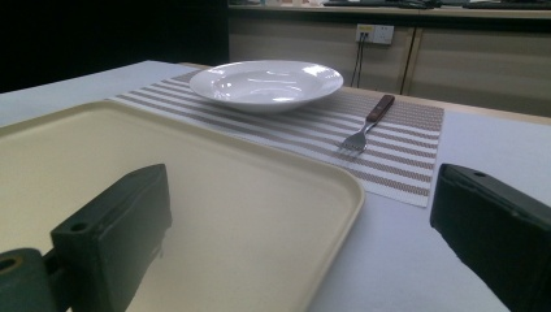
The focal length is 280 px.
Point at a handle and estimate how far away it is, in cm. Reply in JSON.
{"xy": [385, 103], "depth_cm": 37.3}
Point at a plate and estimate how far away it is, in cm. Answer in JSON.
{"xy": [259, 86], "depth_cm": 44.7}
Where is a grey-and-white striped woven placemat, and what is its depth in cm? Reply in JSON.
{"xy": [393, 168], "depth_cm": 25.5}
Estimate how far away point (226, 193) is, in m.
0.223
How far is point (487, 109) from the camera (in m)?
0.430
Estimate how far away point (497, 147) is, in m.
0.287
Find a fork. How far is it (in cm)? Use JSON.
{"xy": [355, 143], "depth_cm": 29.5}
